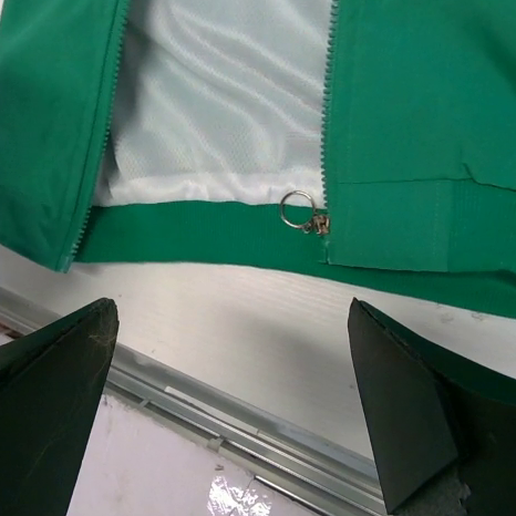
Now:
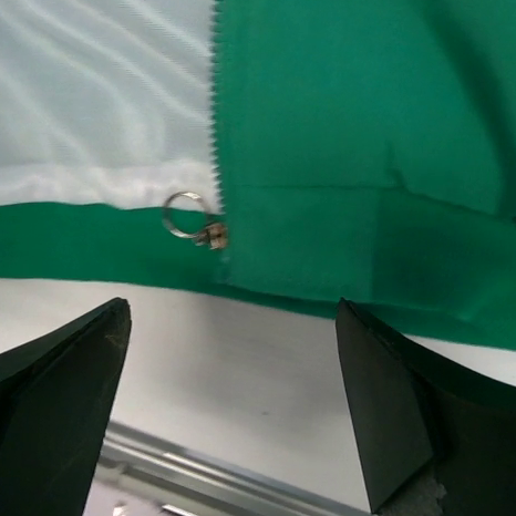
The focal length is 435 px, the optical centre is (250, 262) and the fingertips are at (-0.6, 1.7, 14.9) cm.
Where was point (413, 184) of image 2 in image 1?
[480, 175]
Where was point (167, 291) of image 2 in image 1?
[281, 271]
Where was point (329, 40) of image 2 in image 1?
[412, 72]
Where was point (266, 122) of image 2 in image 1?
[363, 134]
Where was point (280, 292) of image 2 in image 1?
[372, 266]
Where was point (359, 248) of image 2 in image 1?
[436, 229]
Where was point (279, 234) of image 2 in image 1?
[371, 220]
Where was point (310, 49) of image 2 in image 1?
[398, 80]
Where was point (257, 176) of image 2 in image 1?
[354, 175]
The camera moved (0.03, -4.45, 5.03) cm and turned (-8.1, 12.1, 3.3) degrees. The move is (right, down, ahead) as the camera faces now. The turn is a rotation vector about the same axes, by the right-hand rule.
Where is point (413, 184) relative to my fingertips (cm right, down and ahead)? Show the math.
Same point in image 1: (480, 175)
Lens distortion: small
With the camera's turn undone = (480, 175) rotated by (8.1, -12.1, -3.3) degrees = (373, 109)
Parallax in y = 109 - 184 = -75 px
Pixels from centre = 109 - 262 = -153 px
Depth = (focal length * move down - pixels from centre * move ahead) / parallax = (435 * (-4.45) - (-153) * 5.03) / (-75) = (-1935.75 - (-769.59)) / (-75) = -1166.16 / (-75) = 15.5 cm
Right of the camera = (x - centre x) * depth / focal length = (413 - 250) * 15.5 / 435 = 5.8 cm
Down from the camera = (y - centre y) * depth / focal length = (184 - 262) * 15.5 / 435 = -2.8 cm
Offset = (right, down, depth) - fingertips = (5.8, -2.8, 15.5) - (-0.6, 1.7, 14.9) = (6.4, -4.5, 0.6) cm
Between the fingers? no
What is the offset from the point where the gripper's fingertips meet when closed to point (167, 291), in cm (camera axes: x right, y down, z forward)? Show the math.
Same point in image 1: (281, 271)
Lens distortion: small
With the camera's turn undone = (281, 271) rotated by (8.1, -12.1, -3.3) degrees = (187, 210)
Parallax in y = 210 - 291 = -81 px
Pixels from centre = 210 - 262 = -52 px
Depth = (focal length * move down - pixels from centre * move ahead) / parallax = (435 * (-4.45) - (-52) * 5.03) / (-81) = (-1935.75 - (-261.56)) / (-81) = -1674.19 / (-81) = 20.7 cm
Right of the camera = (x - centre x) * depth / focal length = (167 - 250) * 20.7 / 435 = -3.9 cm
Down from the camera = (y - centre y) * depth / focal length = (291 - 262) * 20.7 / 435 = 1.4 cm
Offset = (right, down, depth) - fingertips = (-3.9, 1.4, 20.7) - (-0.6, 1.7, 14.9) = (-3.3, -0.3, 5.8) cm
Between the fingers? no
